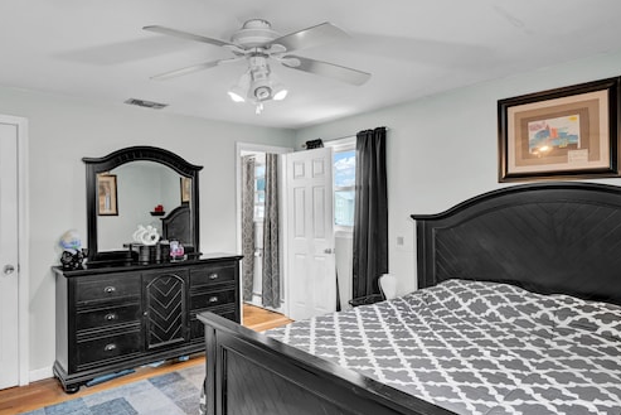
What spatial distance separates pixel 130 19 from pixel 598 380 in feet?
9.11

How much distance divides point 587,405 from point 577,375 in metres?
0.33

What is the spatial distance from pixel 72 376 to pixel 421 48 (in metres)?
3.37

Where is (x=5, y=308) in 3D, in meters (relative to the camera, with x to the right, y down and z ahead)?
(-2.41, 0.80, 3.07)

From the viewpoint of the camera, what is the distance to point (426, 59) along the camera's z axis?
2.88 metres

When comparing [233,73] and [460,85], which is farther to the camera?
[460,85]

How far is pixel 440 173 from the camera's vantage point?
3743mm

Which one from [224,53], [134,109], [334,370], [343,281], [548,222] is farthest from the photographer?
[343,281]

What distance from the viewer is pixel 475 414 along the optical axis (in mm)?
1583

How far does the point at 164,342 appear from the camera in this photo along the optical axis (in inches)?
137

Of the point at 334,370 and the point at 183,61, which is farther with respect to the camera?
the point at 183,61

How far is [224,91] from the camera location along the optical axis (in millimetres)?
3419

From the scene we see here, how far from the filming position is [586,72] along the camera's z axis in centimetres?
298

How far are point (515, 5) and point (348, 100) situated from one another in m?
1.81

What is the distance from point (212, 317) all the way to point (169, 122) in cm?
248

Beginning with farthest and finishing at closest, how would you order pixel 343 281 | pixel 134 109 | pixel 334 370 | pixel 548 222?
pixel 343 281 > pixel 134 109 > pixel 548 222 > pixel 334 370

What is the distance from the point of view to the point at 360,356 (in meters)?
2.14

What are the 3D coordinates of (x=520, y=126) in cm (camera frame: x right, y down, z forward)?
(157, -60, 328)

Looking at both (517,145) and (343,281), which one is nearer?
(517,145)

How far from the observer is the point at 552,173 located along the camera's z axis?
3113mm

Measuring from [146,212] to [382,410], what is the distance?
3.17 metres

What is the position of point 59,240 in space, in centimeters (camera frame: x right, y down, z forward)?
(-213, 28, 335)

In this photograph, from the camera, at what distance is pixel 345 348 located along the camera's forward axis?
2238 millimetres
